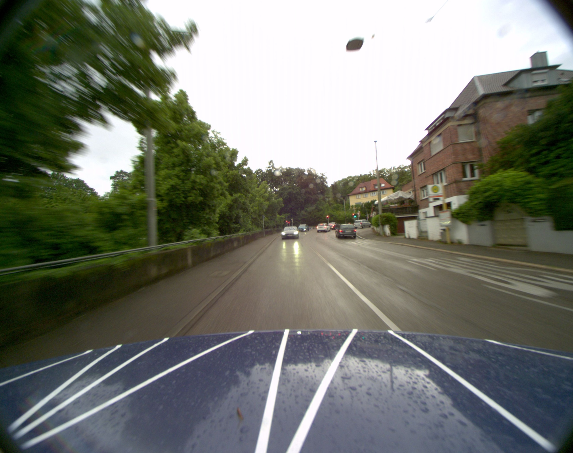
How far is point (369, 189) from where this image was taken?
72879mm

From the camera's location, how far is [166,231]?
1056 cm

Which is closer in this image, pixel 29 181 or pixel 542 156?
pixel 29 181

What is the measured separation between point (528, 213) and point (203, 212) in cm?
1405

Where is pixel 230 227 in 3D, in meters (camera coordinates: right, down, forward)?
(-4.96, -0.12, 17.62)

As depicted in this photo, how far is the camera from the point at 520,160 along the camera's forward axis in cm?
1158

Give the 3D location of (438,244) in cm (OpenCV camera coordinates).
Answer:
(861, 92, 1150)

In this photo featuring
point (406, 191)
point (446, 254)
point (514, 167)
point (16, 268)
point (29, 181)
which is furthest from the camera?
point (406, 191)

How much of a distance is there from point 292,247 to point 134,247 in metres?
9.96

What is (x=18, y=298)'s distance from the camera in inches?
104

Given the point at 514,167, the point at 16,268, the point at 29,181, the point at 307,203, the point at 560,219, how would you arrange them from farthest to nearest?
the point at 307,203 > the point at 514,167 > the point at 560,219 > the point at 29,181 > the point at 16,268

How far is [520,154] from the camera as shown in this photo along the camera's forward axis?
1201 cm

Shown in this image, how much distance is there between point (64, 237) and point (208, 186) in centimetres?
577

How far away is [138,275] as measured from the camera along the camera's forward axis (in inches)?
185

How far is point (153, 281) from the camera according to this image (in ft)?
17.0

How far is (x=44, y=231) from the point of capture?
4282 millimetres

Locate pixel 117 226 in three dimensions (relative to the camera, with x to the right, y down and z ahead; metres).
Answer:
(-5.68, -0.08, 6.74)

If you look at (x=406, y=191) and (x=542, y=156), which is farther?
(x=406, y=191)

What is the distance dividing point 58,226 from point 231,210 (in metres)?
12.6

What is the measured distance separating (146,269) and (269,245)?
37.4 feet

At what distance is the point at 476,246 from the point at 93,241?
48.2 ft

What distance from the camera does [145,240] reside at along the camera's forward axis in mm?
6898

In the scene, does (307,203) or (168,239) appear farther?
(307,203)
